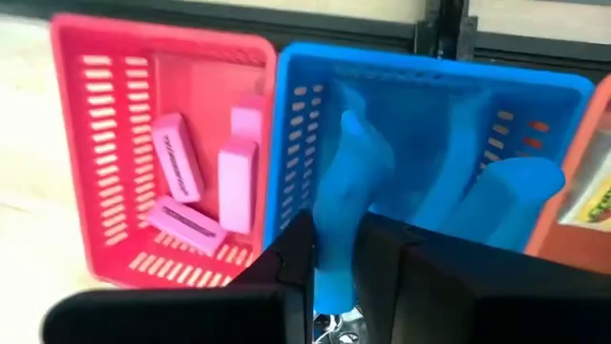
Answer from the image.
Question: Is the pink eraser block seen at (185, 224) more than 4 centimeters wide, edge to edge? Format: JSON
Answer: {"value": false}

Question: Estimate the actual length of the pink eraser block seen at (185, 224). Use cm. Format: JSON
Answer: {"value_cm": 5.5}

